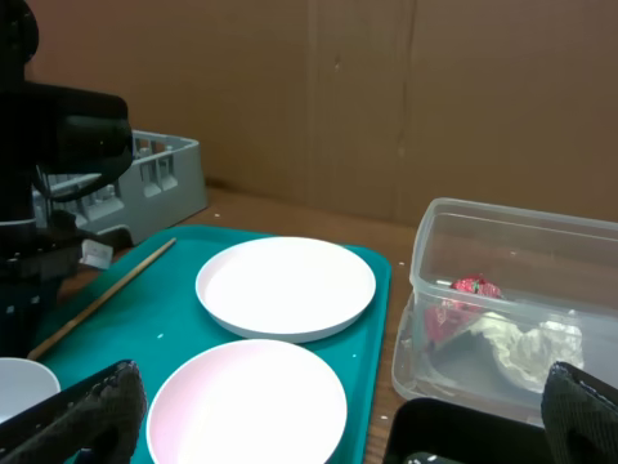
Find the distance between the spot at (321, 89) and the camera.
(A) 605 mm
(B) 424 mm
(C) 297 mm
A
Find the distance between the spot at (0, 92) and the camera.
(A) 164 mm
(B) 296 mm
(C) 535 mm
B
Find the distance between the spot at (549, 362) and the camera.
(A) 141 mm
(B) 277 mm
B
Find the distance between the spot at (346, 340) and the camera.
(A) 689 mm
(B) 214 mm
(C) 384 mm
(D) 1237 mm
C
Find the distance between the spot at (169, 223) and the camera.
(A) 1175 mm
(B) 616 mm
B
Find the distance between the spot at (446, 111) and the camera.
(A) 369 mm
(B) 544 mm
B
